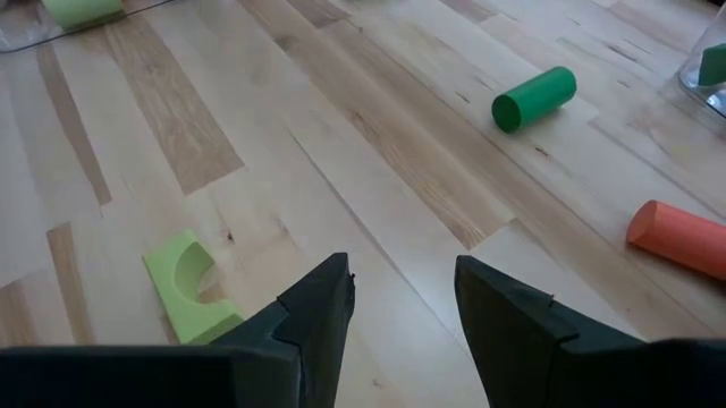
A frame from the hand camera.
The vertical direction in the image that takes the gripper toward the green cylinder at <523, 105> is up.
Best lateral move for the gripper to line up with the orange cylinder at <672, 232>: right.
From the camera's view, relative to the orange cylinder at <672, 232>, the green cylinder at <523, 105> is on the left.
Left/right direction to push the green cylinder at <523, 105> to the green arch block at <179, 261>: left.
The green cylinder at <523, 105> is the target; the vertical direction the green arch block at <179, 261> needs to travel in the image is up.
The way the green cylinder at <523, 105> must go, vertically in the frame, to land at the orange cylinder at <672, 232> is down.
